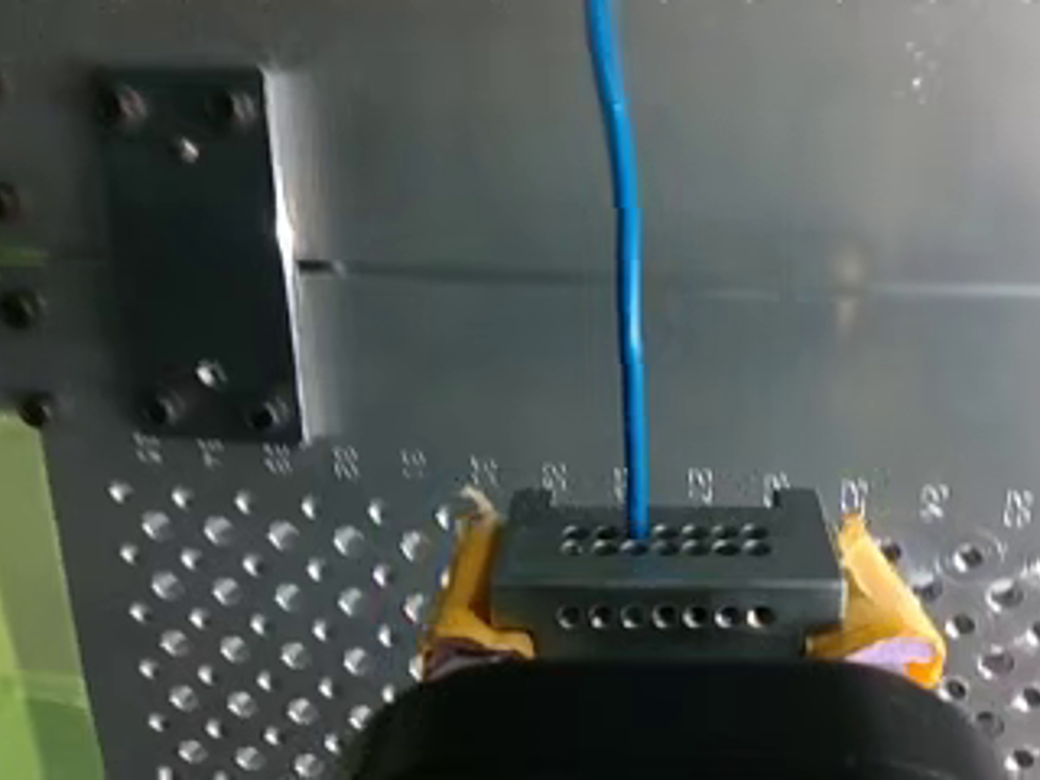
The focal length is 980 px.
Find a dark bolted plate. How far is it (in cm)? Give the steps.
Position in the image: (196, 258)
Endpoints: (181, 70), (214, 436)
Apparent size = √((214 − 181)² + (436 − 70)²) = 367 px
Physical size ≈ 9.5 cm
Distance = focal length × physical size ÷ apparent size = 980 × 9.5 ÷ 367 = 25.4 cm
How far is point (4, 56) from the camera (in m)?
0.252
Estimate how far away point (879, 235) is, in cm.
23.2
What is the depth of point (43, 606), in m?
0.306
